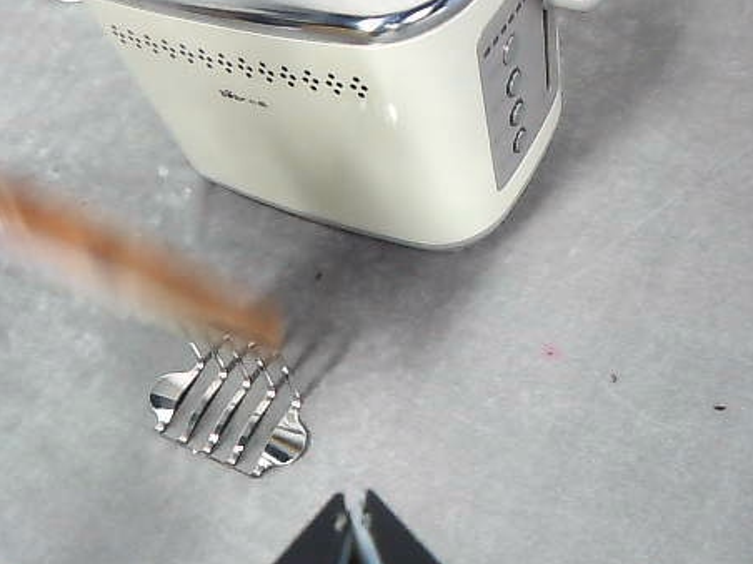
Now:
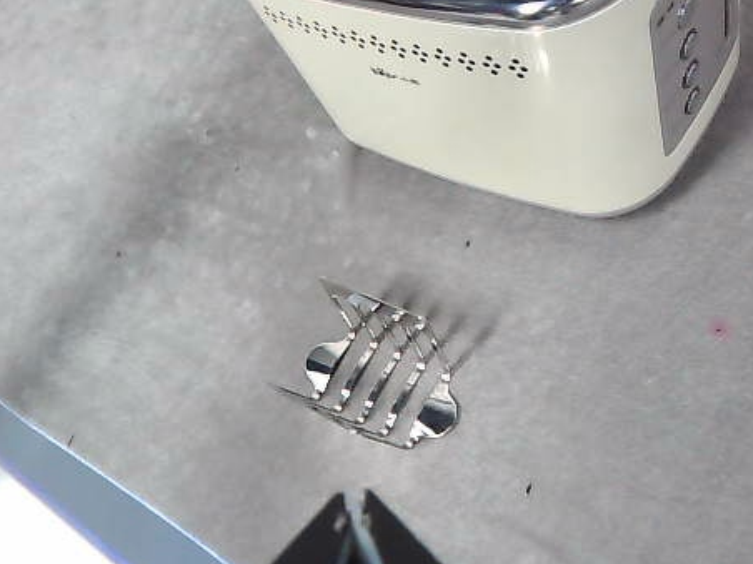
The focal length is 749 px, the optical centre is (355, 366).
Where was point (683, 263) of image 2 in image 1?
[518, 293]
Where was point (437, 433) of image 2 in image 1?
[285, 460]
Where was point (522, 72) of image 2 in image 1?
[362, 91]
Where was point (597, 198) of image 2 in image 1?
[437, 229]
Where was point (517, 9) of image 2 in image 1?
[357, 25]
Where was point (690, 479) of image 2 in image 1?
[529, 494]
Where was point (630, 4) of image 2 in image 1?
[458, 27]
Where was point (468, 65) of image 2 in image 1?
[312, 84]
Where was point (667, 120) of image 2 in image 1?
[497, 155]
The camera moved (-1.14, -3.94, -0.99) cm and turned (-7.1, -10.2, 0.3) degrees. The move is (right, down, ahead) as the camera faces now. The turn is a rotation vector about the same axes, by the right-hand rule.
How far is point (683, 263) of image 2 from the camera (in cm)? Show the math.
In image 1: (518, 293)
Lens distortion: small
Corrected for the turn = (518, 293) rotated by (7.1, 10.2, -0.3) degrees = (670, 189)
Parallax in y = 189 − 263 = -74 px
Pixels from centre = 189 − 366 = -177 px
Depth = (focal length × move down − pixels from centre × move ahead) ÷ parallax = (749 × (-3.94) − (-177) × (-0.99)) ÷ (-74) = (-2951.06 − 175.23) ÷ (-74) = -3126.29 ÷ (-74) = 42.2 cm
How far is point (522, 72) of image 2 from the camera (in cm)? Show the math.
In image 1: (362, 91)
Lens distortion: small
Corrected for the turn = (362, 91) rotated by (7.1, 10.2, -0.3) degrees = (500, -27)
Parallax in y = -27 − 72 = -99 px
Pixels from centre = -27 − 366 = -393 px
Depth = (focal length × move down − pixels from centre × move ahead) ÷ parallax = (749 × (-3.94) − (-393) × (-0.99)) ÷ (-99) = (-2951.06 − 389.07) ÷ (-99) = -3340.13 ÷ (-99) = 33.7 cm
